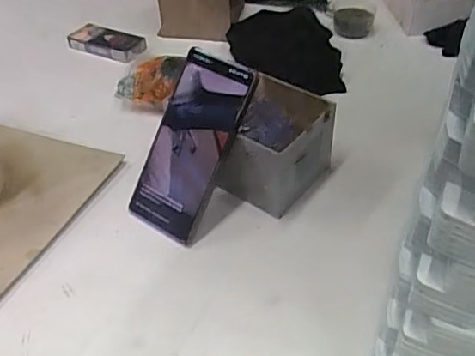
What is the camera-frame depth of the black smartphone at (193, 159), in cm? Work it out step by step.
Edge pixels: (225, 60), (157, 229)
Physical size across the line of sight ≈ 16.3 cm
Size in pixels = √((225 − 157)² + (229 − 60)²) = 182 px
Focal length ≈ 520 px
Depth = focal length × physical size ÷ size in pixels = 520 × 16.3 ÷ 182 = 46.6 cm
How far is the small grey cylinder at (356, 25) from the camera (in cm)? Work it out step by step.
Edge pixels: (332, 22), (373, 22)
Physical size across the line of sight ≈ 6.0 cm
Size in pixels = 373 − 332 = 41 px
Depth = focal length × physical size ÷ size in pixels = 520 × 6.0 ÷ 41 = 76.1 cm
